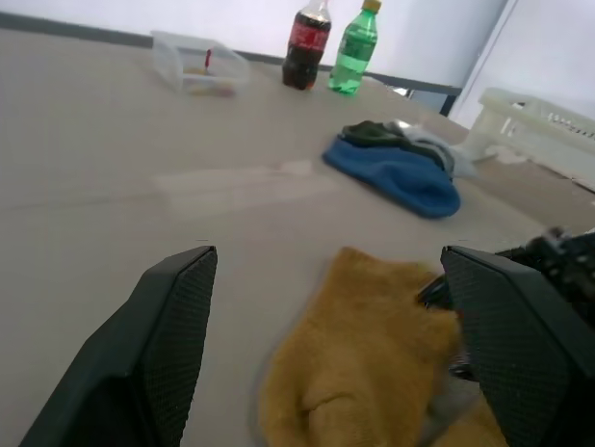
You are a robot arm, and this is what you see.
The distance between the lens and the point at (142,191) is 0.278 metres.
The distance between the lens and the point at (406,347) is 0.204 metres.
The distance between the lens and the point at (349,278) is 0.239 metres.
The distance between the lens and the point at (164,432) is 0.065 metres.
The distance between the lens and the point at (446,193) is 0.381 metres.
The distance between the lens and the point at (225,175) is 0.330 metres.
